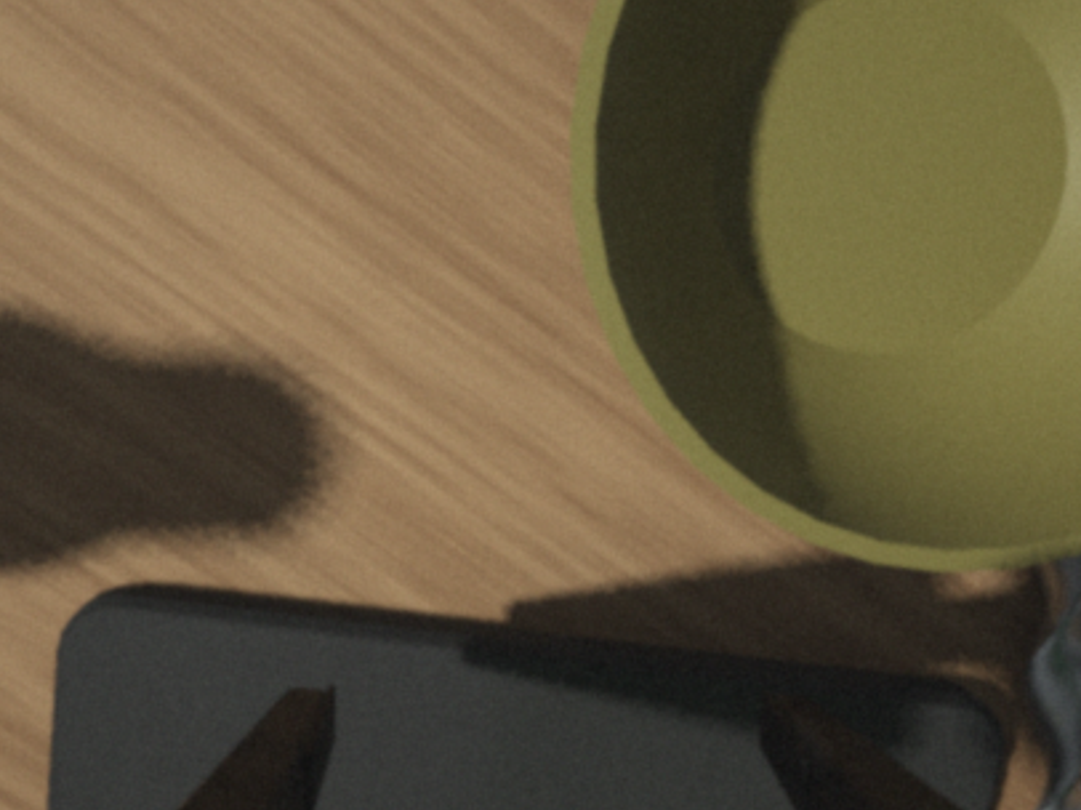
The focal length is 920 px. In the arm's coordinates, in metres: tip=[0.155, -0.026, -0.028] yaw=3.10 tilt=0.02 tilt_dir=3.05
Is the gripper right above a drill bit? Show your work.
Drill bit: pixel (1066, 726)
Where the gripper would land: (532, 617)
Error right in the picture ≈ 0.090 m
Error up in the picture ≈ -0.014 m
Picture right, in the arm's axes = (cos(yaw), sin(yaw)) = (cos(3.10), sin(3.10)) = (-0.999, 0.042)
Picture up, in the arm's axes = (-sin(yaw), cos(yaw)) = (-0.042, -0.999)
Move = error right × picture right + error up × picture up = 0.090 × (-0.999, 0.042) + (-0.014) × (-0.042, -0.999) = (-0.089, 0.018) m
Target = tip + move = (0.155, -0.026) + (-0.089, 0.018) = (0.066, -0.008) m
Length of the move = √((-0.089)² + 0.018²) = 0.091 m
Lined up (within 0.02 m)? 0.091 ≥ 0.02, so no
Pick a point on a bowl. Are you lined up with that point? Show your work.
Bowl: pixel (981, 147)
Where the gripper would land: (532, 617)
Error right in the picture ≈ 0.067 m
Error up in the picture ≈ 0.080 m
Picture right, in the arm's axes = (cos(yaw), sin(yaw)) = (cos(3.10), sin(3.10)) = (-0.999, 0.042)
Picture up, in the arm's axes = (-sin(yaw), cos(yaw)) = (-0.042, -0.999)
Move = error right × picture right + error up × picture up = 0.067 × (-0.999, 0.042) + 0.080 × (-0.042, -0.999) = (-0.070, -0.077) m
Target = tip + move = (0.155, -0.026) + (-0.070, -0.077) = (0.085, -0.103) m
Length of the move = √((-0.070)² + (-0.077)²) = 0.104 m
Lined up (within 0.02 m)? 0.104 ≥ 0.02, so no
